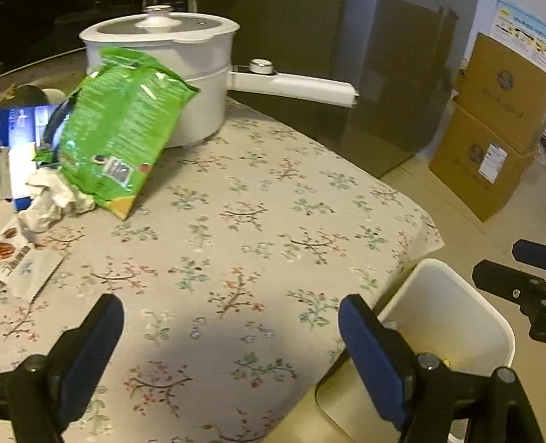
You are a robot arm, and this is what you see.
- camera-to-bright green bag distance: 0.302 m.
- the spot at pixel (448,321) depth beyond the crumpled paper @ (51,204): 0.159 m.
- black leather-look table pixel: Not visible.
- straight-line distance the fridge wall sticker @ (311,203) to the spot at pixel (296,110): Fridge wall sticker not visible.
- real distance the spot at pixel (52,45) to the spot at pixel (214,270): 0.480 m.
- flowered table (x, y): (243,223)
